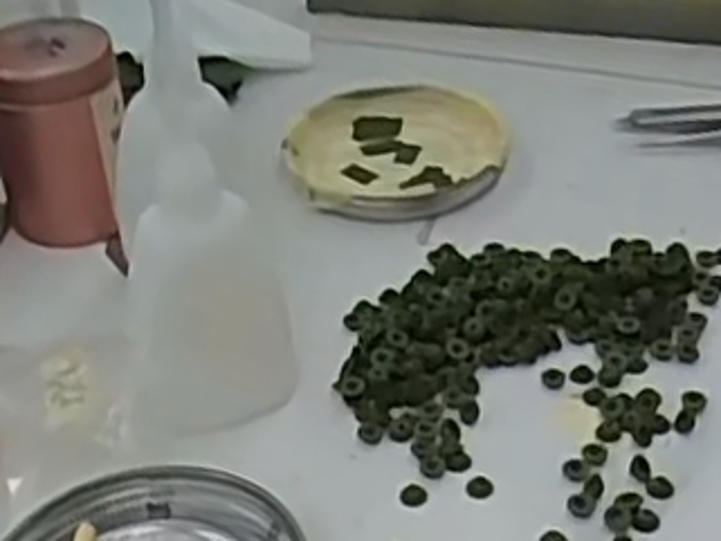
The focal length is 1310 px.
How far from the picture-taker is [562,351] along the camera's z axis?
0.389 m

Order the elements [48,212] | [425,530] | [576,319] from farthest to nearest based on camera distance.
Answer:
[48,212]
[576,319]
[425,530]

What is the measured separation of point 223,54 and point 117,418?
23.4 cm

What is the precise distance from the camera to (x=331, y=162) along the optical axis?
48.1 cm

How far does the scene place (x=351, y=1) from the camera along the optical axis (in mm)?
585

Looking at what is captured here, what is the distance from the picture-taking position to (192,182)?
1.123ft

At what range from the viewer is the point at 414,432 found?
36.4cm

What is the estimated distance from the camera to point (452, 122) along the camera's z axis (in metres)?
0.495

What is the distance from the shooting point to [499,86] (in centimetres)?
51.6

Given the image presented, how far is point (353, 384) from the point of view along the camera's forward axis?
0.378 m

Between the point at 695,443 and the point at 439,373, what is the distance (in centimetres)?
7.5

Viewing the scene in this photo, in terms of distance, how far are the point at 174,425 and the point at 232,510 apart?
0.117 feet

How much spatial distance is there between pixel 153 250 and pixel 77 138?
0.101m

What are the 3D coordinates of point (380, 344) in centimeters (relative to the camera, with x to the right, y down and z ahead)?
(0.6, 2.2, 39.0)

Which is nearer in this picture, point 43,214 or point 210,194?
point 210,194

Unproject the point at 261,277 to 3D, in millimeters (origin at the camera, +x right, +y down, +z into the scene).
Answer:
(-27, 2, 364)

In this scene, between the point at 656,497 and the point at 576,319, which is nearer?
the point at 656,497

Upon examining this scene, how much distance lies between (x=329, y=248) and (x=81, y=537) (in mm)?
138

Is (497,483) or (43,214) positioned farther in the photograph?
(43,214)

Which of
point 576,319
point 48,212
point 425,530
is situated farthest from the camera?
point 48,212

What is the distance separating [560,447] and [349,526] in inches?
2.51

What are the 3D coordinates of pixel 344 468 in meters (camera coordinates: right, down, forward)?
(-0.004, 0.054, 0.357)

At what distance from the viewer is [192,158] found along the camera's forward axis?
342mm
